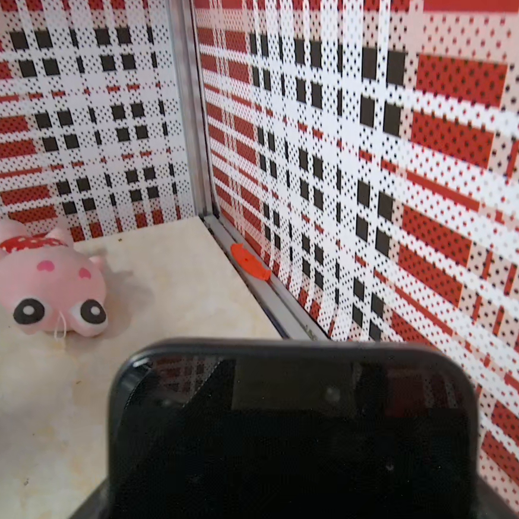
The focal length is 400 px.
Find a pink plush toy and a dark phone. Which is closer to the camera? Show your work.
Pink plush toy: at (48, 283), depth: about 42.8 cm
Dark phone: at (290, 498), depth: about 7.5 cm
Comparison: 7.5 < 42.8
Closer to the camera: dark phone
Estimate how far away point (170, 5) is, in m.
0.604
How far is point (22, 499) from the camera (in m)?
0.312
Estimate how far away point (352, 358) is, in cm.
7.6
